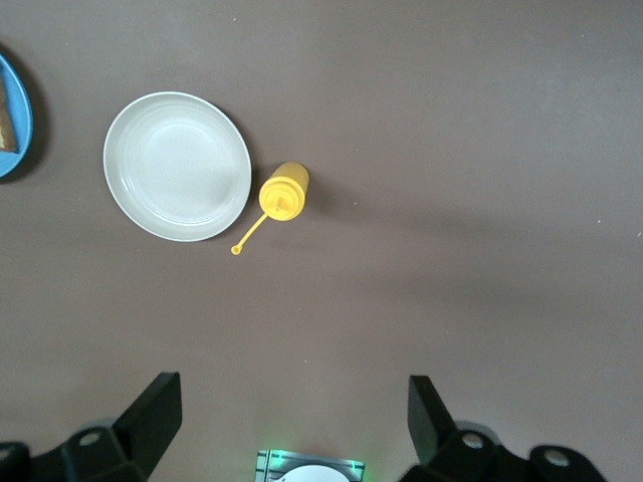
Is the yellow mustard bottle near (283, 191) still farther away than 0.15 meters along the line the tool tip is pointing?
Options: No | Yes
Yes
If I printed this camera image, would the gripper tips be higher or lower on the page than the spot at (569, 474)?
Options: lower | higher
higher
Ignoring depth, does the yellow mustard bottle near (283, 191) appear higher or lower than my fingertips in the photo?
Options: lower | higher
higher
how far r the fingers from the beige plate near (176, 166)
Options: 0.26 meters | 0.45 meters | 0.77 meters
0.45 meters
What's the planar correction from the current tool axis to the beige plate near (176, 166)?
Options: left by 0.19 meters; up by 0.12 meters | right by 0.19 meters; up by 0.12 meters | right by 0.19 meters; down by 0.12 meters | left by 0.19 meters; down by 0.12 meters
left by 0.19 meters; up by 0.12 meters
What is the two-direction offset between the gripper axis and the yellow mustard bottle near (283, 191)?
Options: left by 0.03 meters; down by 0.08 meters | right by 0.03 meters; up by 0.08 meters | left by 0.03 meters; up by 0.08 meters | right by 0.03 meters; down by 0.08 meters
left by 0.03 meters; up by 0.08 meters
